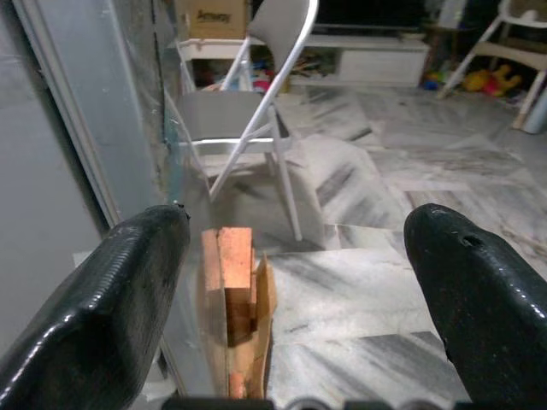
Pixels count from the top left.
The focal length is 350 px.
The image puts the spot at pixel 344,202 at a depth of 1397 millimeters.
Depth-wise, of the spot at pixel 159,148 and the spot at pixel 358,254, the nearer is the spot at pixel 159,148.
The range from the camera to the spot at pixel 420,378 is 869 millimeters.
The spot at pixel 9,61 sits 159 millimeters from the camera.
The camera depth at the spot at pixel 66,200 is 208 millimeters.
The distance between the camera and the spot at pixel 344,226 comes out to 1286 millimeters.
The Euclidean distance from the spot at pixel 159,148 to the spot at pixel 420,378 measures 905 millimeters.
